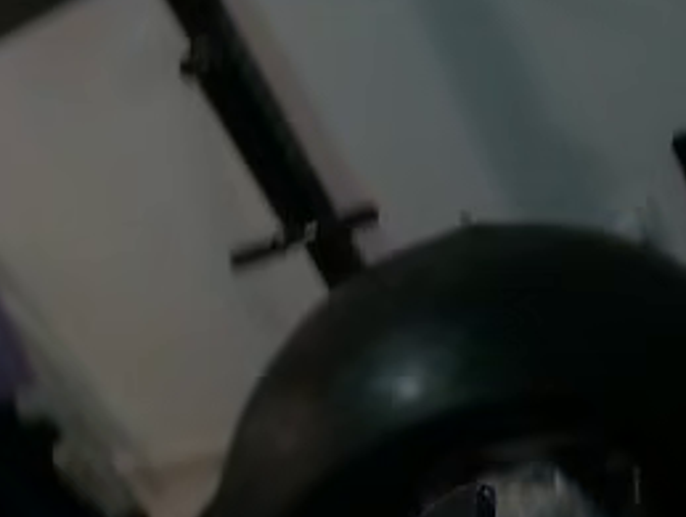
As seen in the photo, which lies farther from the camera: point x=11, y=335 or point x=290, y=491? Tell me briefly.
Point x=11, y=335 is the more distant one.

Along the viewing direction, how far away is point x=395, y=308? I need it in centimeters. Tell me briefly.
Its depth is about 5.8 centimeters.

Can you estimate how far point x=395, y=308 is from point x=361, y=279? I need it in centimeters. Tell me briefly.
They're about 0.6 centimeters apart.

